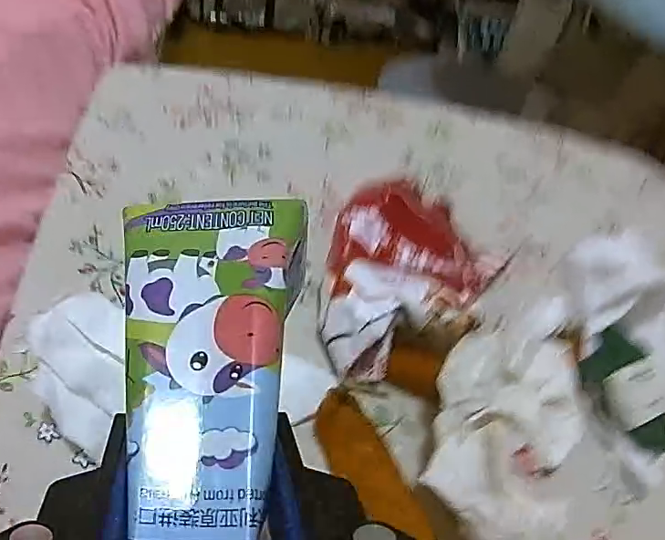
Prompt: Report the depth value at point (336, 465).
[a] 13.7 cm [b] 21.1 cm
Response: [b]

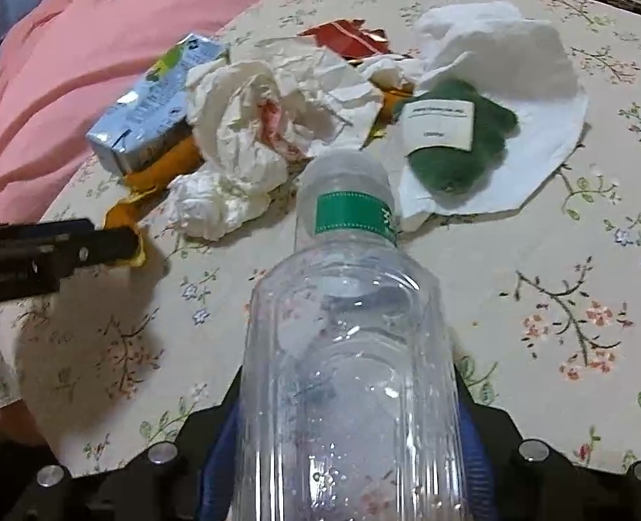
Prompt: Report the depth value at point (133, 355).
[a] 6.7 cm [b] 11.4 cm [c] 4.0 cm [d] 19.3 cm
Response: [d]

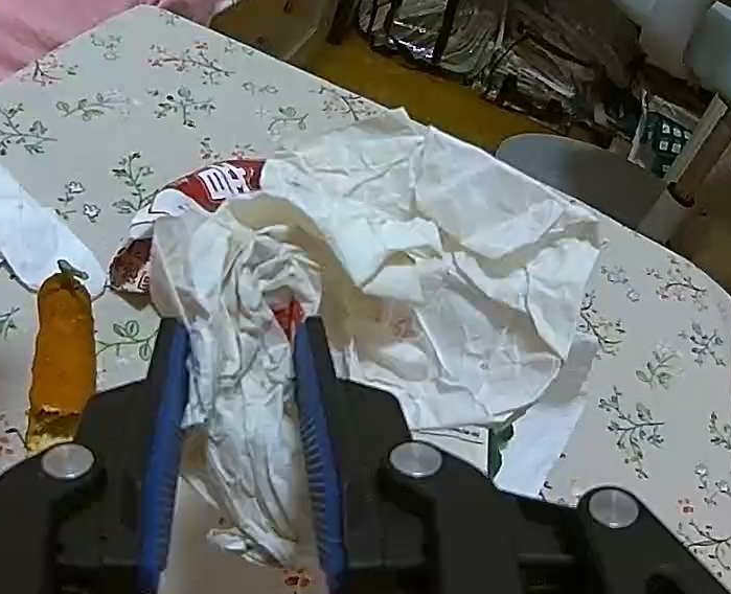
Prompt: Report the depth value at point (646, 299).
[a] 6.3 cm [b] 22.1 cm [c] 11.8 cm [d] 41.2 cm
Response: [d]

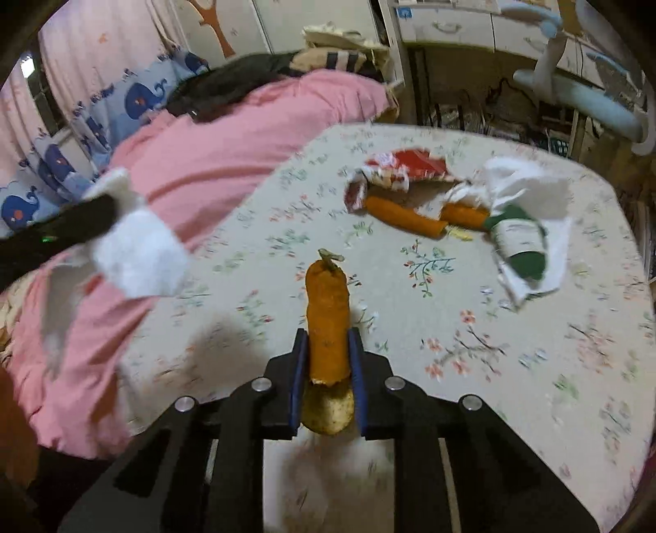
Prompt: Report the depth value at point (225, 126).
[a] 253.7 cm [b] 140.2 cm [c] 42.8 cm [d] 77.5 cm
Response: [c]

